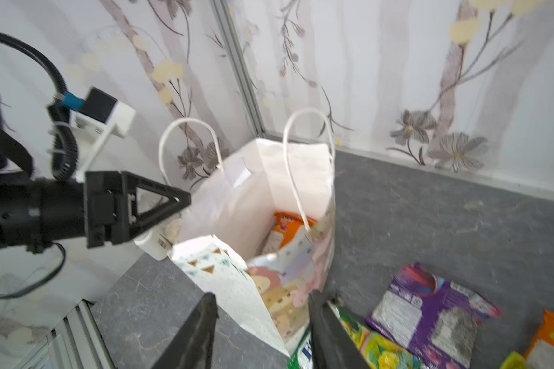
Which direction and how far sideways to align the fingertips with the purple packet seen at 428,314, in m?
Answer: right: 0.25
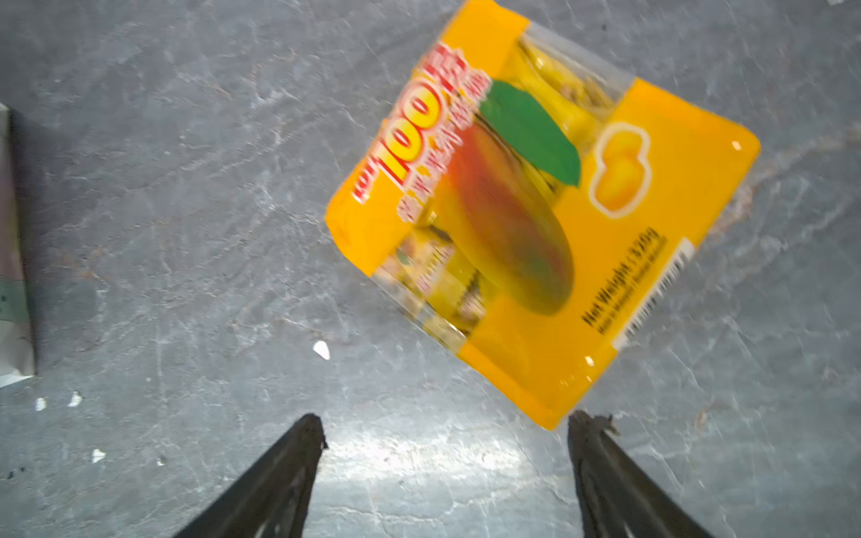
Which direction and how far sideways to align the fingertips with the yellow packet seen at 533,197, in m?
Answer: right: 0.04
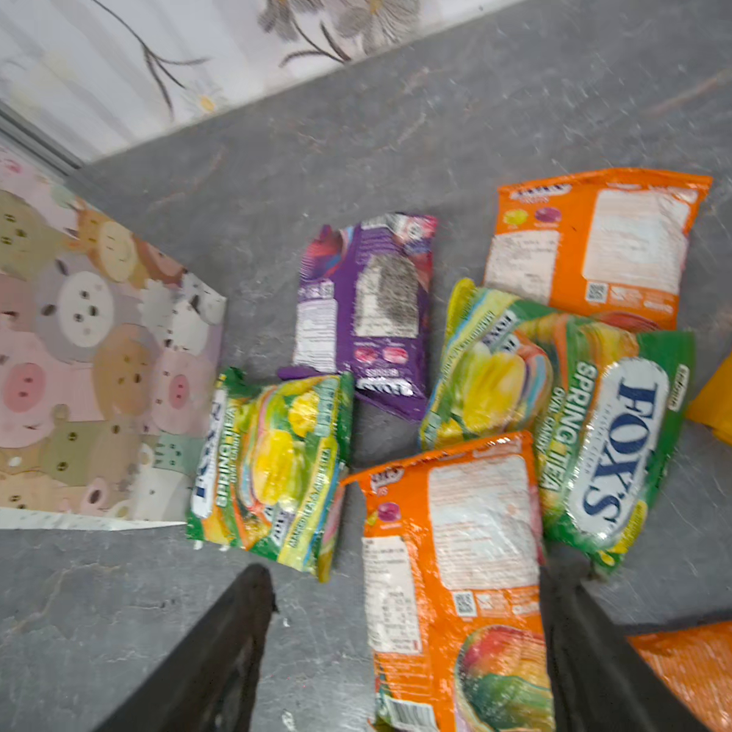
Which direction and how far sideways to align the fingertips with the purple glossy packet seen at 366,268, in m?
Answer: left: 0.02
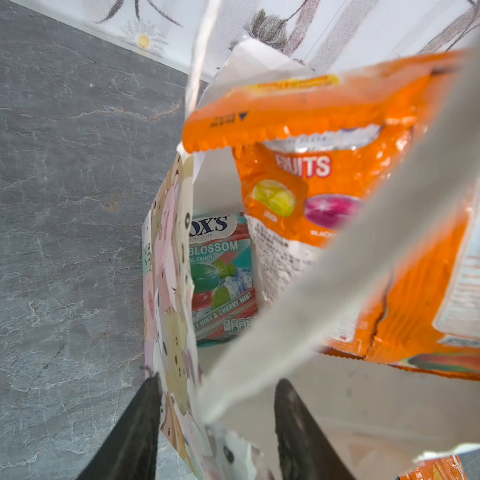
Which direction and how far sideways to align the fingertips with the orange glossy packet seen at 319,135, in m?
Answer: right: 0.03
